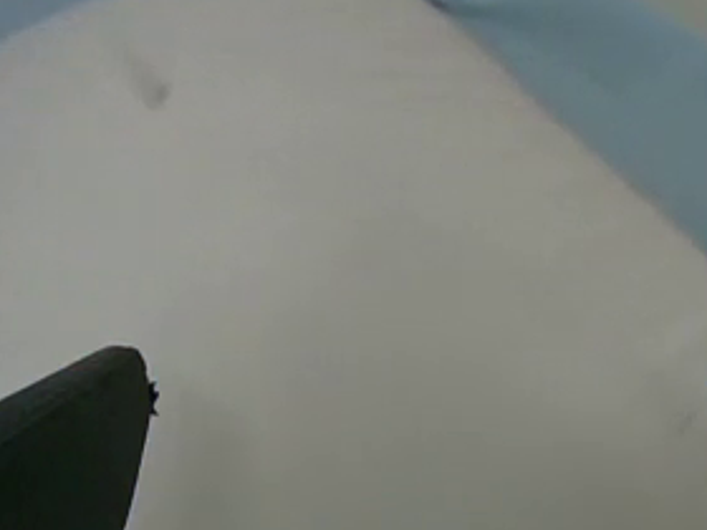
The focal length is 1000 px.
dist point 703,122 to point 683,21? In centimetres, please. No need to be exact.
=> Approx. 4 centimeters
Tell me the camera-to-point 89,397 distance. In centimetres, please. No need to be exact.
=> Approx. 13 centimeters
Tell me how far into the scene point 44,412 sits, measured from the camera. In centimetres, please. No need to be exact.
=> Approx. 12 centimeters
